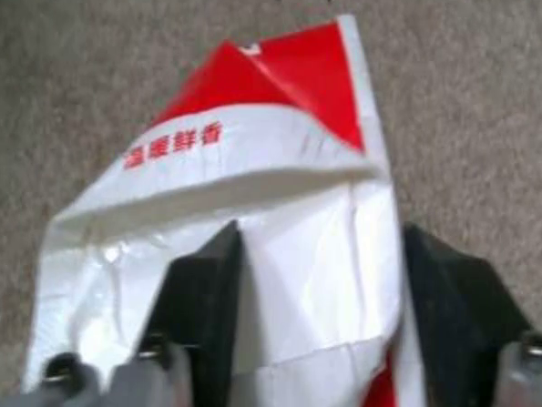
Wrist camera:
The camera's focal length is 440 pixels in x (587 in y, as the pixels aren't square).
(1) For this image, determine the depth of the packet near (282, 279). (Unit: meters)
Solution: around 0.113 meters
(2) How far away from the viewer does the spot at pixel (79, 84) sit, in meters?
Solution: around 0.177 meters
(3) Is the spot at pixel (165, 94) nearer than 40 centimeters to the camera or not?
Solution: yes
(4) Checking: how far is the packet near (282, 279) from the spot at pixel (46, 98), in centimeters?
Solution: around 11.8 centimeters
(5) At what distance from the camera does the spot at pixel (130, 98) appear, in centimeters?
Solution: around 17.3 centimeters
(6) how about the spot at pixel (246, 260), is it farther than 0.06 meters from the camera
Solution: yes
